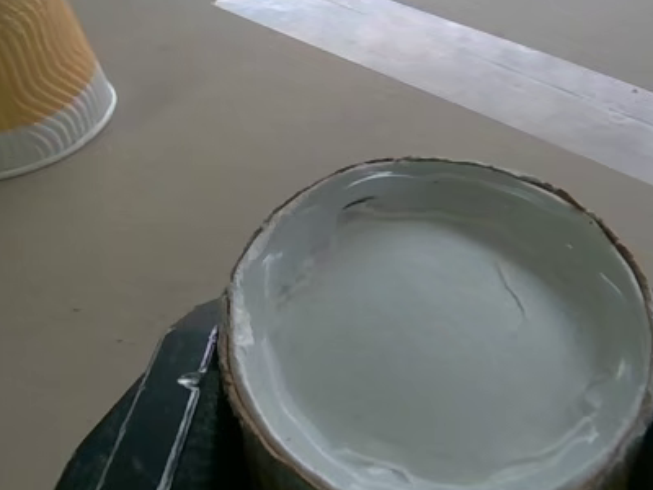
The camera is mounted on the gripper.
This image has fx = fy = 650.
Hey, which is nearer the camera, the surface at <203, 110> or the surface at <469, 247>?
the surface at <469, 247>

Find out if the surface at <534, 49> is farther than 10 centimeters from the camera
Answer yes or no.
yes

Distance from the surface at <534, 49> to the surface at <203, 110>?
14.5 centimeters

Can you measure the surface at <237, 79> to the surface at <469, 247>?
21.1 centimeters

